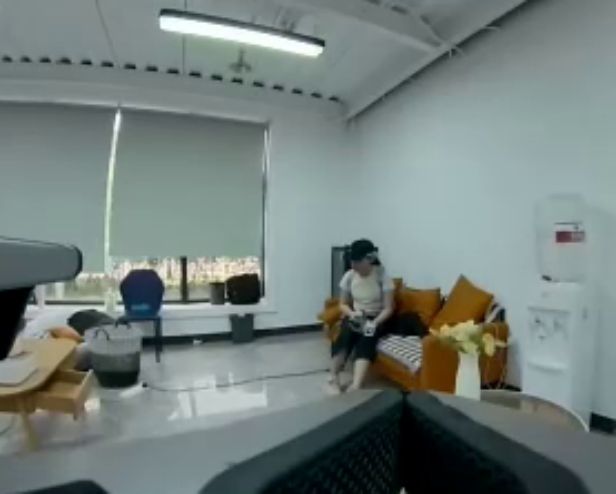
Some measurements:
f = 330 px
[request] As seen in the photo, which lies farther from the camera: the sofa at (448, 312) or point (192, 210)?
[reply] Point (192, 210).
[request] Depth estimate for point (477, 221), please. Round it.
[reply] 7 feet.
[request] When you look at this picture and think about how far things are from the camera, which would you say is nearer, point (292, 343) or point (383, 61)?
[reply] Point (383, 61).
